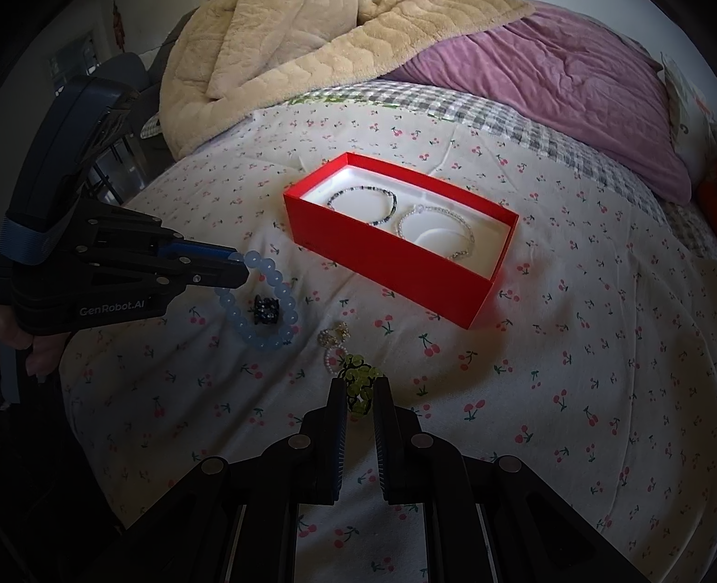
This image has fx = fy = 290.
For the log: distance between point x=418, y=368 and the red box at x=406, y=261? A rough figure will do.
about 7 cm

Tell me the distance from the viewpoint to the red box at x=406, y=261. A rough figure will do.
about 20 cm

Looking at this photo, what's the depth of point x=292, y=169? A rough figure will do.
about 35 cm

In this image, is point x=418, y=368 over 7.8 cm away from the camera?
yep

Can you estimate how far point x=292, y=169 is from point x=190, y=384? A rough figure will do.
about 29 cm

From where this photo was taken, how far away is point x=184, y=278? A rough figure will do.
about 13 cm

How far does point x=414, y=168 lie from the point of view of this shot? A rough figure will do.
about 32 cm

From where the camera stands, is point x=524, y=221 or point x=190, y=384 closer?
point x=190, y=384

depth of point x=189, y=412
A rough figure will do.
about 17 cm

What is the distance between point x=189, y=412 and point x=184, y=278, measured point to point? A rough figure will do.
about 11 cm

